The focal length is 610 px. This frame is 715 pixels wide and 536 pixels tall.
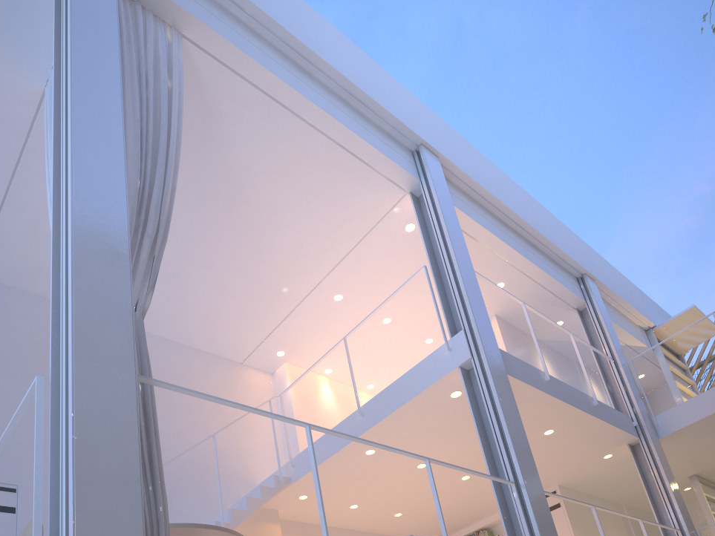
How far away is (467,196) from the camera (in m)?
4.23

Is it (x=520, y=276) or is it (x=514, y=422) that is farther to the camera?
(x=520, y=276)

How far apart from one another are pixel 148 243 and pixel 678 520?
11.5ft

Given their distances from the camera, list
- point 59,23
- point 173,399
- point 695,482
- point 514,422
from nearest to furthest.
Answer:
point 59,23, point 514,422, point 173,399, point 695,482

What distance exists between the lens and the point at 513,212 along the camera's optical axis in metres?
4.41

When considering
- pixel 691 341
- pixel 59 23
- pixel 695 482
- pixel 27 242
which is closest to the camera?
pixel 59 23

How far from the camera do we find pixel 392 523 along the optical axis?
448 cm

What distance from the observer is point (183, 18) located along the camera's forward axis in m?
3.02

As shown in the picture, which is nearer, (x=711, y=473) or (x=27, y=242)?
(x=27, y=242)

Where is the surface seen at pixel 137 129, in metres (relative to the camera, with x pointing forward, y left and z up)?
(2.38, 0.74, 0.43)

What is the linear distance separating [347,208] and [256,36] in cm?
91

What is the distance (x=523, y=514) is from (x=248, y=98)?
225 centimetres

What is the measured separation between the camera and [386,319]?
180 inches

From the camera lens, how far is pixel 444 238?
350cm

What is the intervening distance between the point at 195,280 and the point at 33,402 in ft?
3.93

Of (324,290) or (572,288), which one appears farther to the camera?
(572,288)

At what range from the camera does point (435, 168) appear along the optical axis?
3852mm

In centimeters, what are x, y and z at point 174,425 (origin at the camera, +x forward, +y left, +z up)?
(383, 117, -94)

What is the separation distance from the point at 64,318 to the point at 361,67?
2.62m

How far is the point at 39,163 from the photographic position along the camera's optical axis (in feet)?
10.8

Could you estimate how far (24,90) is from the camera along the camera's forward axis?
307cm

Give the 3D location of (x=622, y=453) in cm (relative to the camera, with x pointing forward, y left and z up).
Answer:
(421, -188, -123)

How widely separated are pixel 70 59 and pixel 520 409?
2567mm
